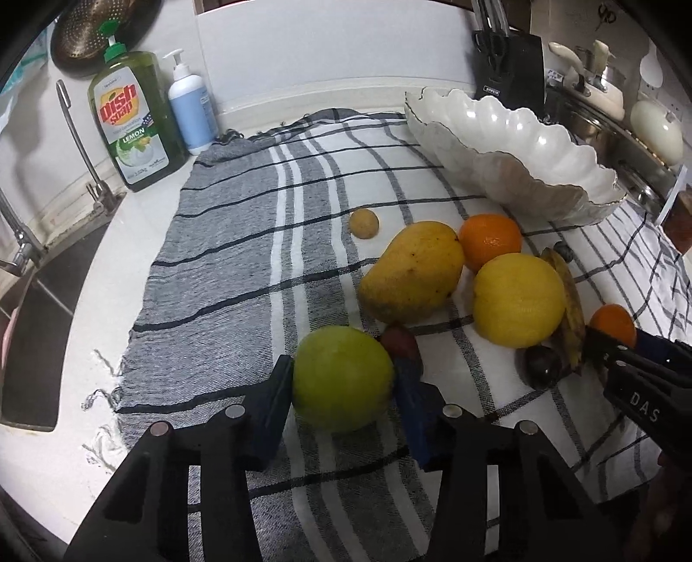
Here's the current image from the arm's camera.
Between the yellow mango at pixel (x=412, y=272) and the reddish fruit at pixel (x=402, y=341), the distance is 3.7cm.
Along the camera's viewing axis, the small tan fruit at pixel (x=364, y=222) is 18.7cm out.
The camera's distance to the spot at (x=465, y=281) comes out to 17.1cm.
The z-distance from the camera to the spot at (x=556, y=322) is 11.2cm.
The offset in depth of the white pump bottle at pixel (x=192, y=113) relative to the reddish fruit at pixel (x=402, y=341) is 14.3cm.
Along the optical axis, the yellow mango at pixel (x=412, y=272) is offset behind the yellow round fruit at pixel (x=517, y=300) by 2.8cm.
The spot at (x=505, y=424) is at a depth of 11.5cm.
